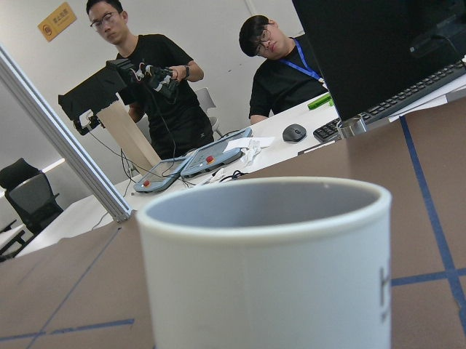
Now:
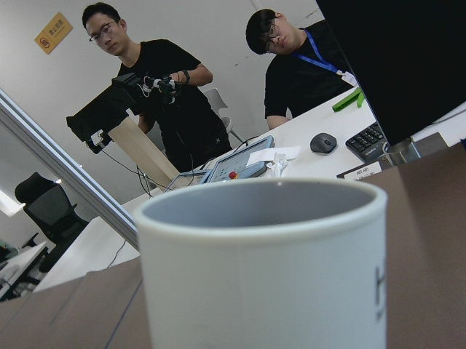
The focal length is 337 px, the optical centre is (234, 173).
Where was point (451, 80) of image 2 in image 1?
[396, 66]
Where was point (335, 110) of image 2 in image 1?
[310, 108]
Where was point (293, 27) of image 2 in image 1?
[283, 35]
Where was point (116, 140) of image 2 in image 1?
[104, 123]
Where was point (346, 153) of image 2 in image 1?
[312, 141]
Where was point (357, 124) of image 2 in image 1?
[326, 118]
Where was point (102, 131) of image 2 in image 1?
[91, 111]
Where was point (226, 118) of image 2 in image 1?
[214, 118]
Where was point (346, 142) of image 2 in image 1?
[314, 132]
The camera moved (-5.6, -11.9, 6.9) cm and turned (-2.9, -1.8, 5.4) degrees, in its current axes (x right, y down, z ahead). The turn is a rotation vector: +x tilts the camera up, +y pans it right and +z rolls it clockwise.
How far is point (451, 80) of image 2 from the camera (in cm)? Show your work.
Same point in image 1: (396, 66)
Lens distortion: small
With the camera's turn undone = (396, 66) rotated by (2.9, 1.8, -5.4) degrees = (400, 29)
Parallax in x = 400 − 451 = -51 px
Pixels from centre = 400 − 234 = 166 px
Depth = (focal length × move right − pixels from centre × move ahead) / parallax = (337 × (-5.6) − 166 × 6.9) / (-51) = (-1887.2 − 1145.4) / (-51) = -3032.6 / (-51) = 59.5 cm
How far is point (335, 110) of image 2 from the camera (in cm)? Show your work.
Same point in image 1: (310, 108)
Lens distortion: small
With the camera's turn undone = (310, 108) rotated by (2.9, 1.8, -5.4) degrees = (315, 82)
Parallax in y = 82 − 110 = -28 px
Pixels from centre = 82 − 173 = -91 px
Depth = (focal length × move down − pixels from centre × move ahead) / parallax = (337 × (-11.9) − (-91) × 6.9) / (-28) = (-4010.3 − (-627.9)) / (-28) = -3382.4 / (-28) = 120.8 cm
